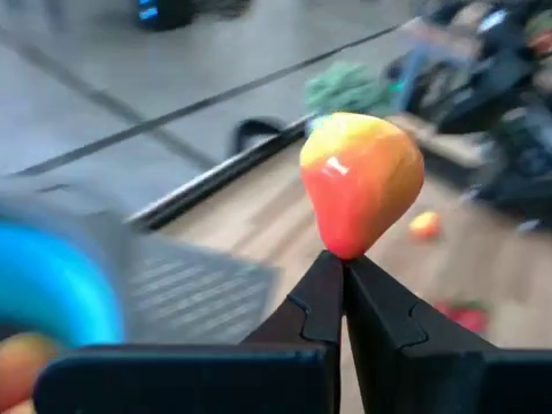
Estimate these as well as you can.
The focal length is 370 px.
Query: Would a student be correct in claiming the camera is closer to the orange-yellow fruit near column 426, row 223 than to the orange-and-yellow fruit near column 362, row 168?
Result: no
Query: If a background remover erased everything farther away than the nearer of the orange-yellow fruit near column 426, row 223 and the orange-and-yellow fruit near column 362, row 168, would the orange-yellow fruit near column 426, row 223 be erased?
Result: yes
